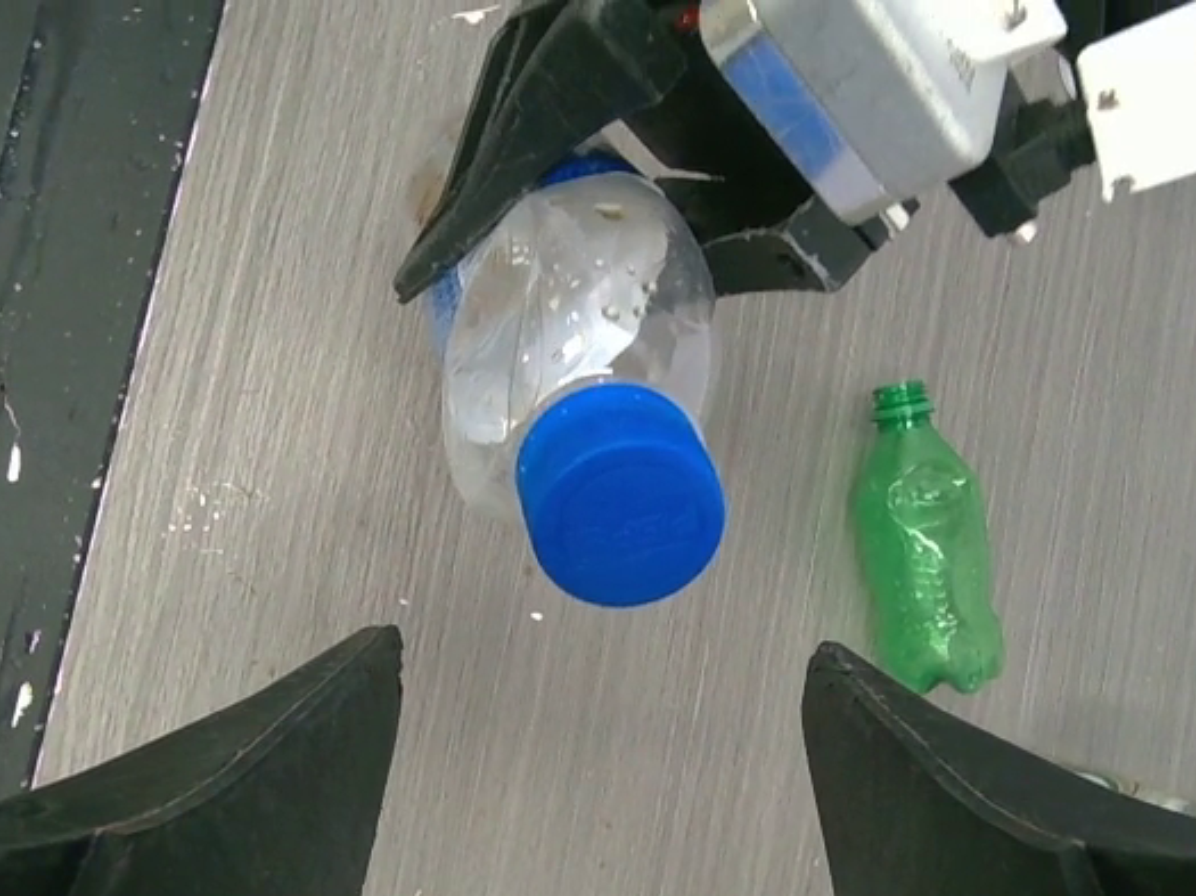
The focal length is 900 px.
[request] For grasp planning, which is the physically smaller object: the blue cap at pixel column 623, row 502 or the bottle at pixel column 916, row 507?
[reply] the blue cap
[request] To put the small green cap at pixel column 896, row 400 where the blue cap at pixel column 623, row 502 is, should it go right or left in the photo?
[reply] left
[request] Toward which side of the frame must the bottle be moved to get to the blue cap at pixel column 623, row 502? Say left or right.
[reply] left
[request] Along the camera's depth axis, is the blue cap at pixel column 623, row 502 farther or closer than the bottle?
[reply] closer
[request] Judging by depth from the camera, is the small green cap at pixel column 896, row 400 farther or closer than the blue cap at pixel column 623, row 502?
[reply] farther
